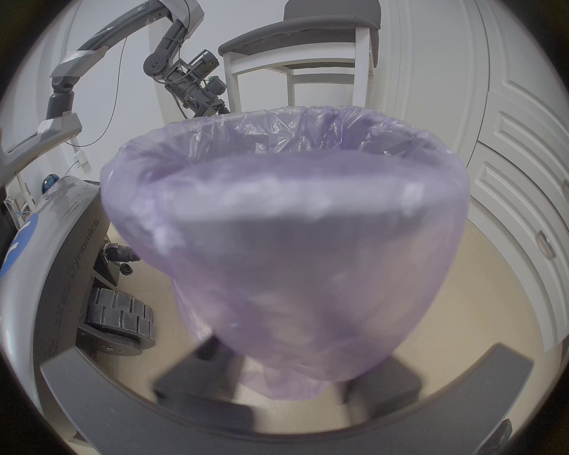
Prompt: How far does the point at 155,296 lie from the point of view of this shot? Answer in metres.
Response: 0.231 m

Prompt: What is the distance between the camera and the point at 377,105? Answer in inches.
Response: 23.2 in

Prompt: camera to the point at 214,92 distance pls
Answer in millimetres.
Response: 254 mm

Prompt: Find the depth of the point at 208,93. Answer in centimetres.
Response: 25.1 cm

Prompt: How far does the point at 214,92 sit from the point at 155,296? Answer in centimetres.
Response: 44.7 cm

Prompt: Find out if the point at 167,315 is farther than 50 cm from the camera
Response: no

